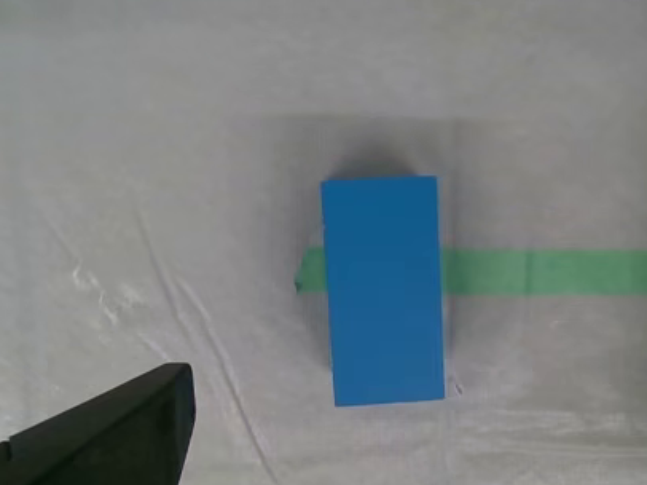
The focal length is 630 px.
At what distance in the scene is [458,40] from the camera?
246 mm

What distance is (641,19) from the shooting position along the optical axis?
24.5 centimetres

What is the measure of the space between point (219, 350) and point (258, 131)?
0.090 m

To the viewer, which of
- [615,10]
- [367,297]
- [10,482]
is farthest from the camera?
[615,10]

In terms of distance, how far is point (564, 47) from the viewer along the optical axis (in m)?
0.246

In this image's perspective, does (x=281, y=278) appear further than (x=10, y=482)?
Yes

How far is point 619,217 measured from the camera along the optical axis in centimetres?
25.2

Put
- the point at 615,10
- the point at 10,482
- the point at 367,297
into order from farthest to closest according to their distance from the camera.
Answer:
the point at 615,10
the point at 367,297
the point at 10,482

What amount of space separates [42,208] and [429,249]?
153 millimetres

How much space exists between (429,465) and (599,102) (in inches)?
6.54

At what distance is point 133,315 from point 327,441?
0.096 m

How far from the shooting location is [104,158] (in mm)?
252

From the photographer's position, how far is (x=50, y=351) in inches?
10.21

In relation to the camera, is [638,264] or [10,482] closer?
[10,482]

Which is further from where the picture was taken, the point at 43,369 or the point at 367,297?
the point at 43,369

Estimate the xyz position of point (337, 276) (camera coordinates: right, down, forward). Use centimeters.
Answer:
(0.5, 1.2, 21.5)

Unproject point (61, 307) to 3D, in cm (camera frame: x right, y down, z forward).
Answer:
(-10.5, 2.7, 25.8)

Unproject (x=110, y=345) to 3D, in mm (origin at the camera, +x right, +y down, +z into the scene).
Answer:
(-87, 42, 259)

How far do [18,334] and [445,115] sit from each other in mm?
193

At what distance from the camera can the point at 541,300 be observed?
256mm

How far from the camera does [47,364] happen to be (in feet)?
0.852

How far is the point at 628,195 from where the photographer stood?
25.1 centimetres
